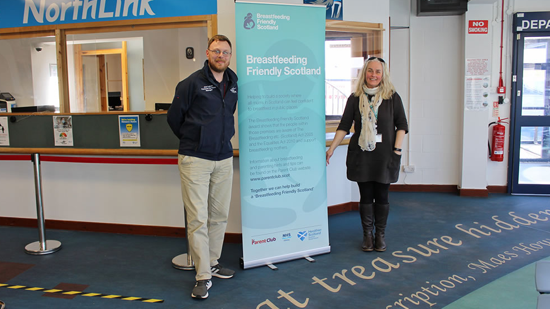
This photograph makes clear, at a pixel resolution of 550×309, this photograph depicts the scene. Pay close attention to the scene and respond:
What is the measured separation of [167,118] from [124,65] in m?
3.02

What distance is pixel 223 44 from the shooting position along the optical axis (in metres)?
2.92

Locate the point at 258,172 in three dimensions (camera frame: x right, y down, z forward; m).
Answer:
(-0.13, 0.14, 3.38)

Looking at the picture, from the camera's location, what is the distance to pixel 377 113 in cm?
362

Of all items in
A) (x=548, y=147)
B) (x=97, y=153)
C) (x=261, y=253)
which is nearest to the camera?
(x=261, y=253)

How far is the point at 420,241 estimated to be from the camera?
4.02 meters

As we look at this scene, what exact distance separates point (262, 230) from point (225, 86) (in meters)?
1.20

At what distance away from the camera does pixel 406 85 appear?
6098 mm

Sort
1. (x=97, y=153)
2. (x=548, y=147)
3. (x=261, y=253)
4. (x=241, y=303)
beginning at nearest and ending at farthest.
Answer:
(x=241, y=303)
(x=261, y=253)
(x=97, y=153)
(x=548, y=147)

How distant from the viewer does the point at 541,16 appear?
5.61 metres

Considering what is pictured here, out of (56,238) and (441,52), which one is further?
(441,52)

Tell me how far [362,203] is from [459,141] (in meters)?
2.91

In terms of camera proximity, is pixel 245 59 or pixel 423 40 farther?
pixel 423 40

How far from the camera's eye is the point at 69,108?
441cm

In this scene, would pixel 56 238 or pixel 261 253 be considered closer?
pixel 261 253

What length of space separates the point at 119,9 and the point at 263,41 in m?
1.66

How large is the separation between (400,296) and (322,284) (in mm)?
544

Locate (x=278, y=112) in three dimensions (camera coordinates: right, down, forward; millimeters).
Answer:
(26, -340, 3411)

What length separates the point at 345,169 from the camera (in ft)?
16.4

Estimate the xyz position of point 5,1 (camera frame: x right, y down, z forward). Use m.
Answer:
(-2.81, -1.60, 4.35)

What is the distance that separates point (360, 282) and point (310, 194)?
83cm

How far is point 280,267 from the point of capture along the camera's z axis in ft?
11.4

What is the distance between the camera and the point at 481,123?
5756 mm
